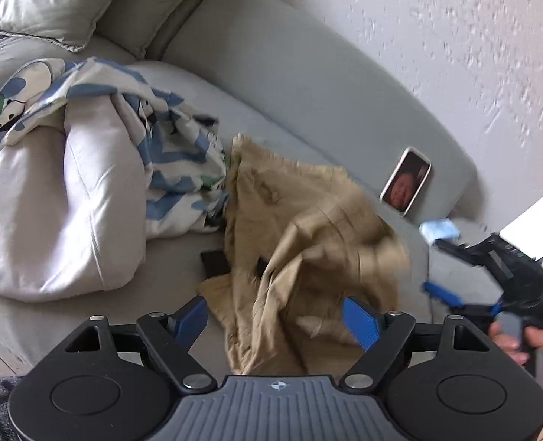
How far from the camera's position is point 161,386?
5.4cm

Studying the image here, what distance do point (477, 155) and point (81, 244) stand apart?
3.089ft

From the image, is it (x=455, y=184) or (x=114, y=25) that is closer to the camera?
(x=114, y=25)

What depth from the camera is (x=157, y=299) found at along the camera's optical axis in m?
0.22

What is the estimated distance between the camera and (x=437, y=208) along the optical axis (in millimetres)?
645

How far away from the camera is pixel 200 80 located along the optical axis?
54.7 centimetres

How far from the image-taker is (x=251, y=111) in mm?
558

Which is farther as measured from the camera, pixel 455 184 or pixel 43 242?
pixel 455 184

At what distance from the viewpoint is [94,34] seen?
17.22 inches

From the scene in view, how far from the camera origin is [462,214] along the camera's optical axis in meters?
0.79

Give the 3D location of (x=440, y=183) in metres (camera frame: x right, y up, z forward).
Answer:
(0.442, 0.101, 0.623)

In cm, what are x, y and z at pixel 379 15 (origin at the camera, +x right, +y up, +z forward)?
(27.5, 54.0, 53.2)

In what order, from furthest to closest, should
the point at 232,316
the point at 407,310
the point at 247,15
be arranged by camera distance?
the point at 247,15 → the point at 407,310 → the point at 232,316

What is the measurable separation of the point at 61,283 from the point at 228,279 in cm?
15.6

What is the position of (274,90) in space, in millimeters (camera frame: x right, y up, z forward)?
(6, 302, 590)

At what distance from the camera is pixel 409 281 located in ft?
1.58

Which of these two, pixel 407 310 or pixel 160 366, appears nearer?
pixel 160 366

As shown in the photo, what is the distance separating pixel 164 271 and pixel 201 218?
0.251 feet

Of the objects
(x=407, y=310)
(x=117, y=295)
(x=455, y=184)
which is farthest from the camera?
(x=455, y=184)

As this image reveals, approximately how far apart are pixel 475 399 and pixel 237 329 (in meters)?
0.21

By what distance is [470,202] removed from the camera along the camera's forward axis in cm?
75.9

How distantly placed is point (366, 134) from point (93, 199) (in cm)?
58.9

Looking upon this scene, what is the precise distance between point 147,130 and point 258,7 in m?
0.52
